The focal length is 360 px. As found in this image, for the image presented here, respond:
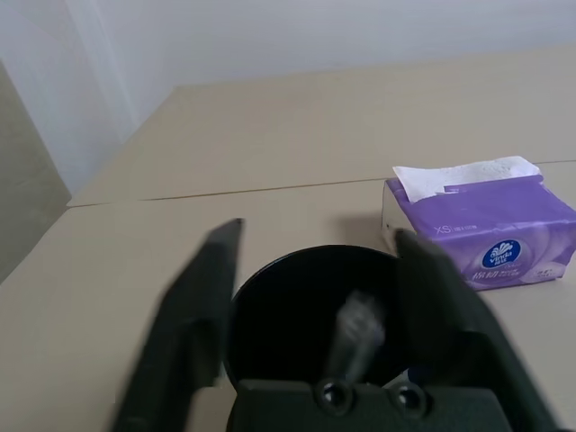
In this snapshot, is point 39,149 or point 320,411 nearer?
point 320,411

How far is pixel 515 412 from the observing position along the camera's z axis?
0.064 meters

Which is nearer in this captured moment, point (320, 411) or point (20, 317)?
point (320, 411)

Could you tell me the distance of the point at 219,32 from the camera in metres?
0.913

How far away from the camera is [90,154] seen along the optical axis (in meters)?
1.098

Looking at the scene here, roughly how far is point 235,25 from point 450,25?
54.1 cm

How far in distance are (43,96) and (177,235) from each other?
0.945 meters

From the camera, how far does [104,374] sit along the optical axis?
252mm

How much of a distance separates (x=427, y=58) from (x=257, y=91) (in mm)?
465

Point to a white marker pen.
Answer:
(354, 335)

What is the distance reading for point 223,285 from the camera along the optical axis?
9.0 centimetres

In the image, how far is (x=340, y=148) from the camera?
0.508 meters

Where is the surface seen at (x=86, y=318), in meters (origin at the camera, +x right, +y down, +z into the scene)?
(-0.170, 0.084, 0.297)

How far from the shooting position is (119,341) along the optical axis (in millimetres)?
274

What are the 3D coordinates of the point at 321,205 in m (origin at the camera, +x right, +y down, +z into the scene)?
(0.038, -0.015, 0.398)

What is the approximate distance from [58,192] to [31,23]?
18.38 inches

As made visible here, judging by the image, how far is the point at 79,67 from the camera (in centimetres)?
98.0

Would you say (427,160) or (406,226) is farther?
(427,160)
